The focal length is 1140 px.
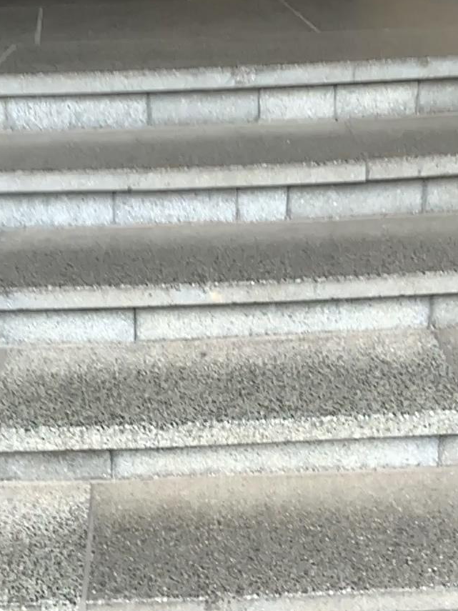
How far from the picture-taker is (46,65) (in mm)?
2867

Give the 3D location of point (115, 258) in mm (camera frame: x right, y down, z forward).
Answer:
(-238, -98, 2387)

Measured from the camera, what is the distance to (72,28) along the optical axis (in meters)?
3.28

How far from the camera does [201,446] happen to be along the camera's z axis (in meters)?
2.10

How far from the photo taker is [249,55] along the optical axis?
2937 mm

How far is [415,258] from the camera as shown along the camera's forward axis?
7.96 feet

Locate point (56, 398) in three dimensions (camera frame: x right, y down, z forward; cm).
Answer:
(-33, 18, 215)

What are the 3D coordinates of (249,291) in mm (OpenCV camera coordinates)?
(41, -29, 2342)

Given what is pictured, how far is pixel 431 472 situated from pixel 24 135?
1.26m

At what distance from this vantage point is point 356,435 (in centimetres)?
210

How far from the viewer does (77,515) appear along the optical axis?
1.98 meters

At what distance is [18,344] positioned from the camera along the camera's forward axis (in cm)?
226

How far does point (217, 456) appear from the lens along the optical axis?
2.11 meters
